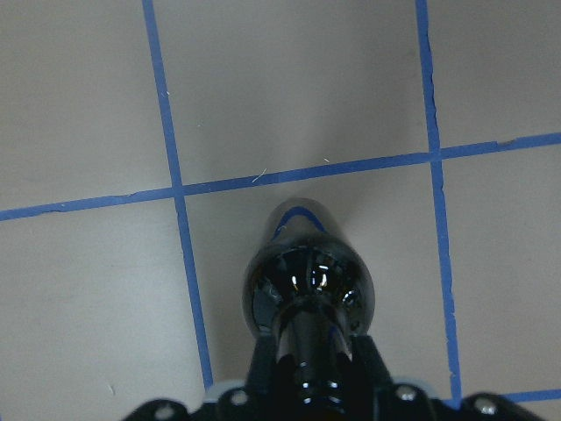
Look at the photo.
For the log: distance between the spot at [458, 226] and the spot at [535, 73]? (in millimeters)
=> Somewhere around 148 mm.
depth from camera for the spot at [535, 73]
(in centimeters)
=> Looks like 35.0 cm.
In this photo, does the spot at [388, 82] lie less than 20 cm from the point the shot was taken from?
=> No.
